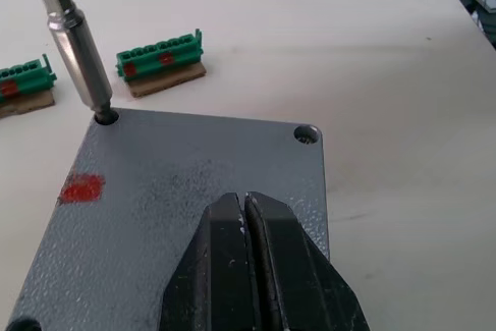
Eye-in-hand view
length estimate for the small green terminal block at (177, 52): 0.05 meters
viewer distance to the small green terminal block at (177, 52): 0.21 meters
